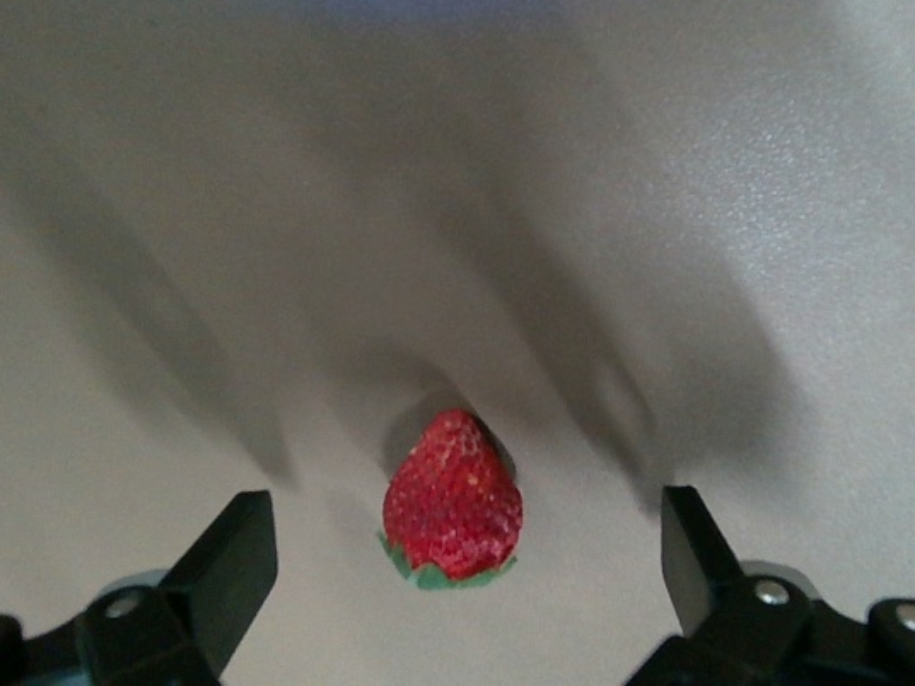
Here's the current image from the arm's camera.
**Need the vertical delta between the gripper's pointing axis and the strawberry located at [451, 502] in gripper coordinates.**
Around 16 millimetres up, I think.

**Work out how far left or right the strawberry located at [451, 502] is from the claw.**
2 millimetres left or so.

